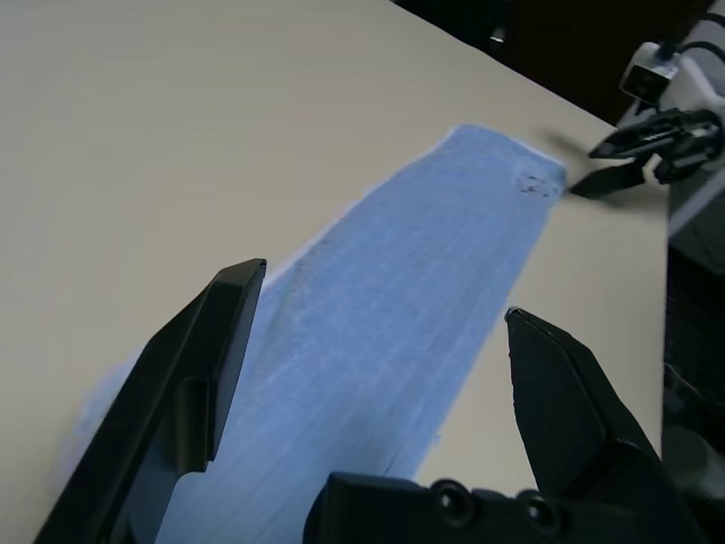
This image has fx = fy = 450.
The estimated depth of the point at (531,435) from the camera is 10.5 centimeters.
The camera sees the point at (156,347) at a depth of 8.2 centimeters.
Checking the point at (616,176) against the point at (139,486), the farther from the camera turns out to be the point at (616,176).
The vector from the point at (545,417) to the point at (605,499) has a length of 2.1 centimeters.
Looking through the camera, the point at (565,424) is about 9.2 centimeters away.
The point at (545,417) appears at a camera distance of 10.1 centimeters.
